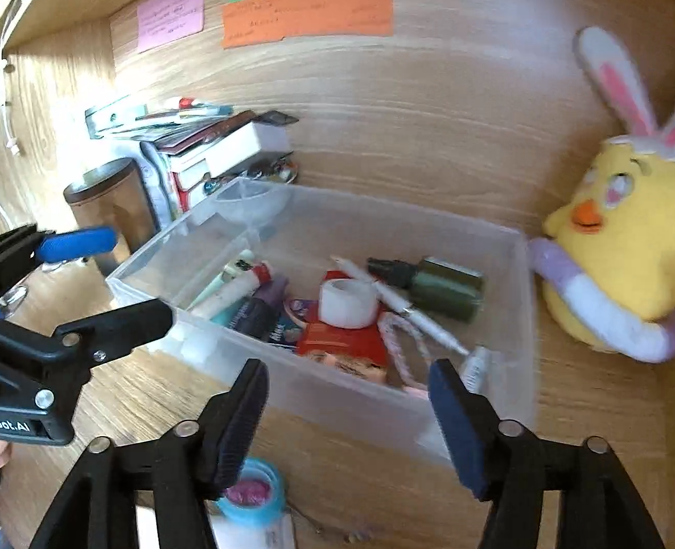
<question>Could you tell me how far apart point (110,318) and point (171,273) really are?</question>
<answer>Somewhere around 14.1 centimetres.</answer>
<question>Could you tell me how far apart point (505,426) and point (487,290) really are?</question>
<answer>Somewhere around 19.1 centimetres.</answer>
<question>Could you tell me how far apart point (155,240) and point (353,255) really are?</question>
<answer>Somewhere around 16.8 centimetres.</answer>
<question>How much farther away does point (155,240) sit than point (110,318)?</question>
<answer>About 11.1 centimetres.</answer>
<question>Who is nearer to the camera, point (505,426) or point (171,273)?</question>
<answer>Point (505,426) sits closer.</answer>
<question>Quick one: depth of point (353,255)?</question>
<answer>Point (353,255) sits about 28.4 centimetres away.</answer>
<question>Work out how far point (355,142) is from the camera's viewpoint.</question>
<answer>33.1 centimetres, roughly.</answer>
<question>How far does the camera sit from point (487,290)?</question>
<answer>It's about 24.1 centimetres away.</answer>
